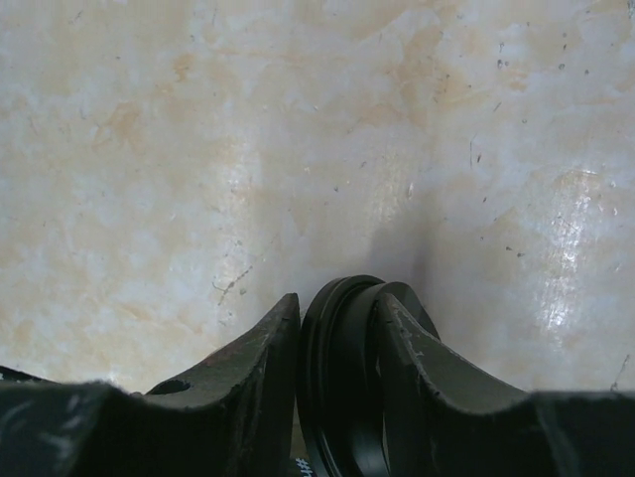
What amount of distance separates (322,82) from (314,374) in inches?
5.48

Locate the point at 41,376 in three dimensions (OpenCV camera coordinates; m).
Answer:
(-0.187, 0.094, 0.305)

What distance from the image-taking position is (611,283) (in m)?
0.178

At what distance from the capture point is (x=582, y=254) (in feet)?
0.590

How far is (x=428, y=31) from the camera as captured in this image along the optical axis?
188mm

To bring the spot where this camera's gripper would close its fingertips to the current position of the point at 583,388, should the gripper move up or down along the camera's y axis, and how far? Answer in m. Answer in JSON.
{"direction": "down", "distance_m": 0.048}

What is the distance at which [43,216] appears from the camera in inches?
11.05

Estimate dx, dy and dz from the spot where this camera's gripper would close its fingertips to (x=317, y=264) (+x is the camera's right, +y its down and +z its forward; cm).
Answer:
(-0.7, -0.8, 7.5)

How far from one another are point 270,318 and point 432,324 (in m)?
0.115

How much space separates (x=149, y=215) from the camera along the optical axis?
0.831 feet

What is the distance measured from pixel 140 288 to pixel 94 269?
0.034m

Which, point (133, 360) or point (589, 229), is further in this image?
point (133, 360)

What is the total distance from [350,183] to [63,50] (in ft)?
0.608

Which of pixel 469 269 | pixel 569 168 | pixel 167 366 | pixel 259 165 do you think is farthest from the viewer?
pixel 167 366

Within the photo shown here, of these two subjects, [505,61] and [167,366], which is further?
[167,366]

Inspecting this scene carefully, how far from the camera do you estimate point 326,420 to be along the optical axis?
12.6cm

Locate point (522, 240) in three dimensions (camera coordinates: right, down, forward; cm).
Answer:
(9.3, 0.1, 18.8)

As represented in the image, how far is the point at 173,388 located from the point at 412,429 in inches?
1.67

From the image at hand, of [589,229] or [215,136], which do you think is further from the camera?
[215,136]

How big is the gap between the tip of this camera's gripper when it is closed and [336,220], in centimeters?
7.4

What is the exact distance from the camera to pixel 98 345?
0.283 meters

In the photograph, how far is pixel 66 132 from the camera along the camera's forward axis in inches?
10.37

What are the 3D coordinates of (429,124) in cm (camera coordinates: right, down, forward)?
(5.2, -5.2, 19.4)

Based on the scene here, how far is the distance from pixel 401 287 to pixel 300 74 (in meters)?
0.114

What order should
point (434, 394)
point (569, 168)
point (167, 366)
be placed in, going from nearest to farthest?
point (434, 394) < point (569, 168) < point (167, 366)

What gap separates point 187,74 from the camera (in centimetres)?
23.1

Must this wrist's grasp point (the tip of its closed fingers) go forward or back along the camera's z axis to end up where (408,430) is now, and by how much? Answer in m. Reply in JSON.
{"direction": "back", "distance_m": 0.069}
